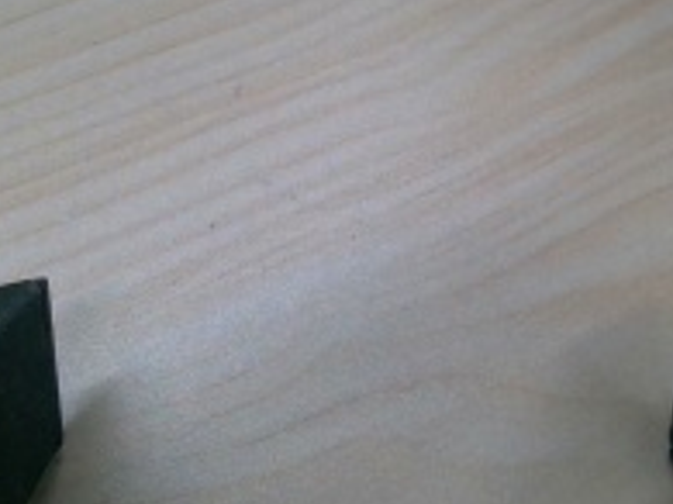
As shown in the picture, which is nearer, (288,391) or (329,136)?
(288,391)

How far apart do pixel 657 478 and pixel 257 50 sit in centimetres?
9.4

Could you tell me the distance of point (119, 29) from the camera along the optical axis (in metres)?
0.14

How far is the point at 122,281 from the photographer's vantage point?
11.2 centimetres

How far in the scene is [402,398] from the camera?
0.10 m

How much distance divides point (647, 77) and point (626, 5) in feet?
0.06

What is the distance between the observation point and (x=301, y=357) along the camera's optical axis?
107mm

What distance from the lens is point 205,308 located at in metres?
0.11

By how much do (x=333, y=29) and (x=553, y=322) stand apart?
6.7cm

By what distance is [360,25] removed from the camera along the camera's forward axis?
0.14m

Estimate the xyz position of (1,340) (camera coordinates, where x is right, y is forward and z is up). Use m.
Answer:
(-0.035, 0.077, -0.009)

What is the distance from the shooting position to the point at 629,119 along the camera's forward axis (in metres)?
0.13

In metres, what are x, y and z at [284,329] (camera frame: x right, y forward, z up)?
(-0.008, 0.109, -0.011)

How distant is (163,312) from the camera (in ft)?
0.36

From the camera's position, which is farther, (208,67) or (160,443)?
(208,67)

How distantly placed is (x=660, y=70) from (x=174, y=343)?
0.10 meters

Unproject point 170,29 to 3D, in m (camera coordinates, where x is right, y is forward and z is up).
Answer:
(-0.031, 0.138, 0.041)

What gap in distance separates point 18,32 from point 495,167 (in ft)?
0.29

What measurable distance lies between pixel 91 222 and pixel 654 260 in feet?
0.28

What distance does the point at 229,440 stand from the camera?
0.330ft

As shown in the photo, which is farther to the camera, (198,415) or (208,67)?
(208,67)
